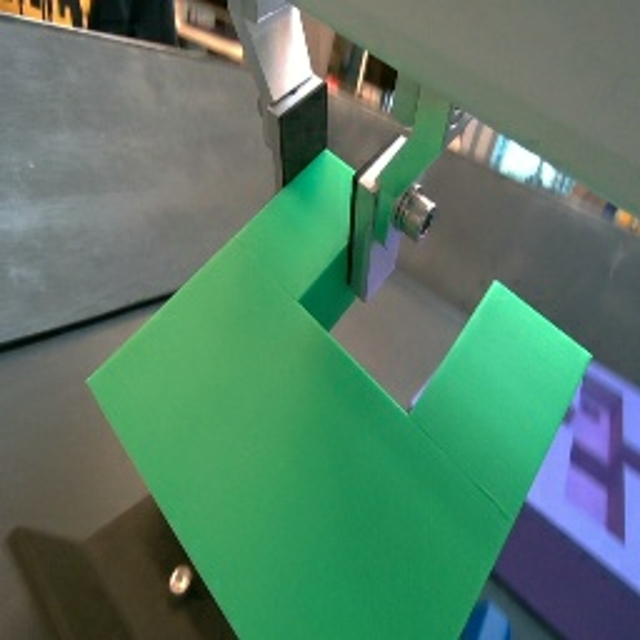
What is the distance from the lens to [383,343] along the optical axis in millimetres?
425

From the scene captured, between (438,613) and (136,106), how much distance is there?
427mm

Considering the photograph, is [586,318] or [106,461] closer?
[106,461]

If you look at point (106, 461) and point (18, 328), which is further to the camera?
point (18, 328)

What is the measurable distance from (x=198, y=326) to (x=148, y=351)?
0.015 m

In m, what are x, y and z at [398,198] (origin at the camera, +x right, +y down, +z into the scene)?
(0.025, -0.026, 0.113)

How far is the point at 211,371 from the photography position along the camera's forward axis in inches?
4.21

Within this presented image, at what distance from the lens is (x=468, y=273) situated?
521 mm

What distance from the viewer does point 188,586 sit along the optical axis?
0.189 meters

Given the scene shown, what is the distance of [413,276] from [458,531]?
0.492 metres

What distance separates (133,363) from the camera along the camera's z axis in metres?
0.109

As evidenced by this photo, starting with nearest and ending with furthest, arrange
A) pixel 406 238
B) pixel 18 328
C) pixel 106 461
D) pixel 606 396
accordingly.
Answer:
pixel 106 461
pixel 18 328
pixel 606 396
pixel 406 238

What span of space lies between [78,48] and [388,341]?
14.72 inches

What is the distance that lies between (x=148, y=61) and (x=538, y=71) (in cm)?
45.2

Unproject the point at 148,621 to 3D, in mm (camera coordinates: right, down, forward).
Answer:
(-76, 105, 180)

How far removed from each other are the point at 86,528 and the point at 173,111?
33.6cm

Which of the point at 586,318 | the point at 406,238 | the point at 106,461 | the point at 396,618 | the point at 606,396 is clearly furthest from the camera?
the point at 406,238

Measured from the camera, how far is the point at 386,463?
0.095 meters

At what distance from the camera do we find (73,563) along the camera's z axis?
0.177 meters

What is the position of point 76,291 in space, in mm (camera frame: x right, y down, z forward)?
(-192, -17, 313)

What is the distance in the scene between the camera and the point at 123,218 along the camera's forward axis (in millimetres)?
356

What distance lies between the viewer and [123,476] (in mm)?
236

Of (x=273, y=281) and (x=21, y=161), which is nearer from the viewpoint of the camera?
(x=273, y=281)
